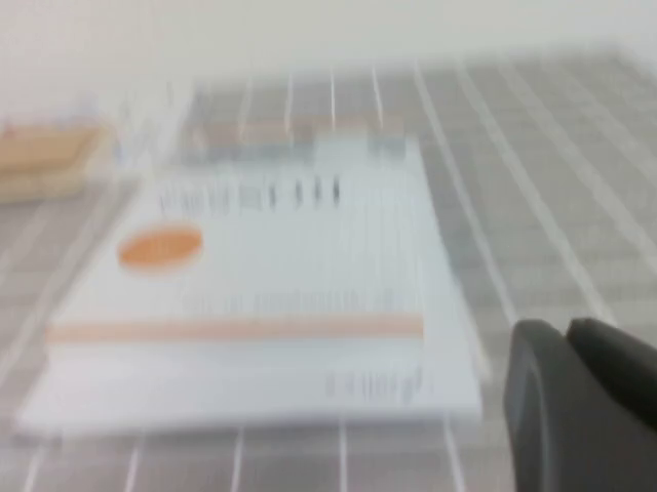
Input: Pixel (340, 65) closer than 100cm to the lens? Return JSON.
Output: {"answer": true}
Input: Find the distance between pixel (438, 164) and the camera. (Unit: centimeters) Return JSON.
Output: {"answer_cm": 45.8}
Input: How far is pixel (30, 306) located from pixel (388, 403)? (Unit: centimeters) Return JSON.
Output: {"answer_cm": 22.9}
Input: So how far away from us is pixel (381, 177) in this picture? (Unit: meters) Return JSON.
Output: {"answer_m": 0.384}
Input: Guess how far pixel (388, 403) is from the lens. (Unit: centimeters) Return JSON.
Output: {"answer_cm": 25.8}
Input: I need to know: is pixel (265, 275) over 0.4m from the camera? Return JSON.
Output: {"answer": false}
